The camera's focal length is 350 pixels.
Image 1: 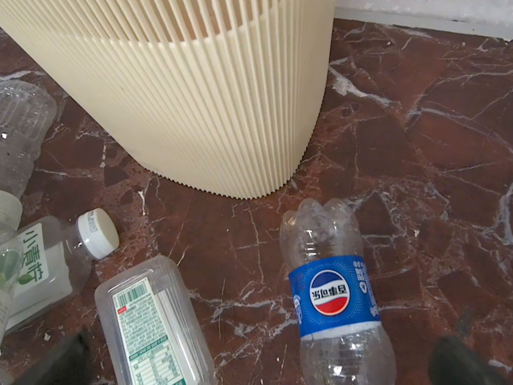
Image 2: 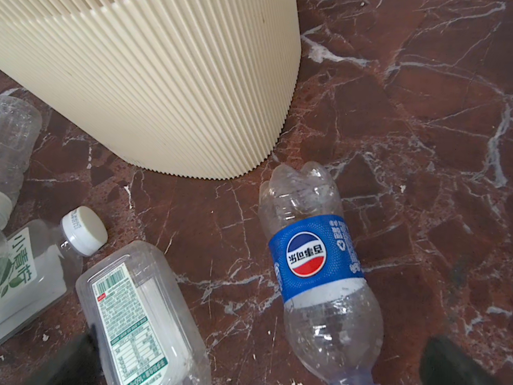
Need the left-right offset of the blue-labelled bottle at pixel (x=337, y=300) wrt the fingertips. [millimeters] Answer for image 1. right 56 mm
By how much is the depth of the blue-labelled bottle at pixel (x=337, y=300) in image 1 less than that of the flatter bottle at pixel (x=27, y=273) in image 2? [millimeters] 61 mm
